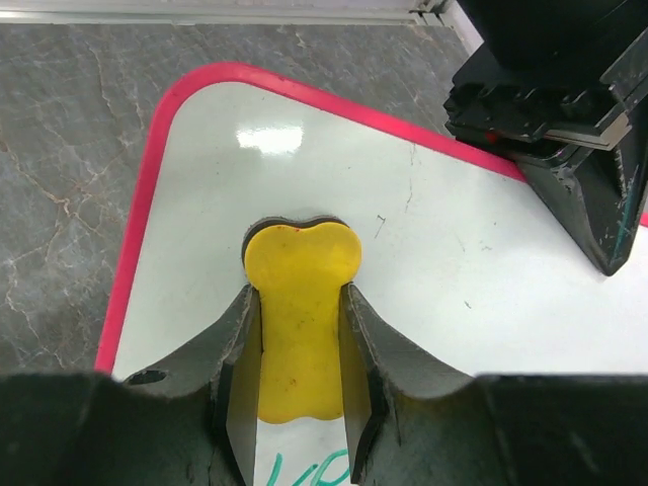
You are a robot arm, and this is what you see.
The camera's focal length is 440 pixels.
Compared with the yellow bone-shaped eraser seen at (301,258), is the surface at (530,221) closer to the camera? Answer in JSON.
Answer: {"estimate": false}
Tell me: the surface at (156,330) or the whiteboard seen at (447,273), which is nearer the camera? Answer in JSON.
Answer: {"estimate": "surface at (156,330)"}
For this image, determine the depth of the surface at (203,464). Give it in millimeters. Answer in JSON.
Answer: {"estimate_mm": 59}
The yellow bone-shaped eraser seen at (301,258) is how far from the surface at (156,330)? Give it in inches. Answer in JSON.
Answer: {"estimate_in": 2.2}
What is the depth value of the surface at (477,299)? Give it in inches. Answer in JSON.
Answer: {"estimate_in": 7.4}
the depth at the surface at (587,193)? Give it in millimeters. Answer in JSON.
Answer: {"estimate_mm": 168}
